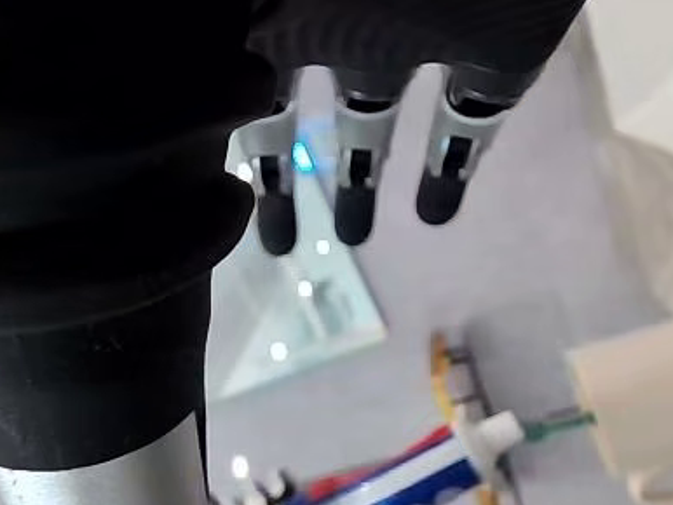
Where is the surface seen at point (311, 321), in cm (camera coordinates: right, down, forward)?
(-3.4, 9.3, 68.1)

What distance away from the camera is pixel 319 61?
0.257 feet

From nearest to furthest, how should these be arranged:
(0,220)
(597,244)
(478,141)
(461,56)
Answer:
1. (0,220)
2. (461,56)
3. (478,141)
4. (597,244)

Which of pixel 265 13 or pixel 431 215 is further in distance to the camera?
pixel 431 215

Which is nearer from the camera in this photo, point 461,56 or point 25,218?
point 25,218

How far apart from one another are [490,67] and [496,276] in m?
0.603

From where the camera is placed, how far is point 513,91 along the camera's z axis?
0.383ft

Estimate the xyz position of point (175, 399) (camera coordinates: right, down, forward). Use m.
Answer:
(-0.022, 0.020, 0.069)

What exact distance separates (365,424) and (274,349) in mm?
168

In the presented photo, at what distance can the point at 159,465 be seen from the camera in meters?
0.070

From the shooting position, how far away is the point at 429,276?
0.665 metres

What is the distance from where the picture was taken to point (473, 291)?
2.176ft

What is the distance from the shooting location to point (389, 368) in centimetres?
69.2

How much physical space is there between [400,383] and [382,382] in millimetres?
24

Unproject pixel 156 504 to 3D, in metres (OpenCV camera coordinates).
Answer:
(-0.027, 0.037, 0.072)

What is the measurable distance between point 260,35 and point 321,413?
0.695 m

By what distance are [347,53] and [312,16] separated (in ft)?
0.034

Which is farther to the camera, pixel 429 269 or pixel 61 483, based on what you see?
pixel 429 269

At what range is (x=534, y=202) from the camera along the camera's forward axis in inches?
24.88

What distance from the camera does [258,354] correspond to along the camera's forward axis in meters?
0.695

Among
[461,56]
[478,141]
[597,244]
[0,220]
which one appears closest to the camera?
[0,220]

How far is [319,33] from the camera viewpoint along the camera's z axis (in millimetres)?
70

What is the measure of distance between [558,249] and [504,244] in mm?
65
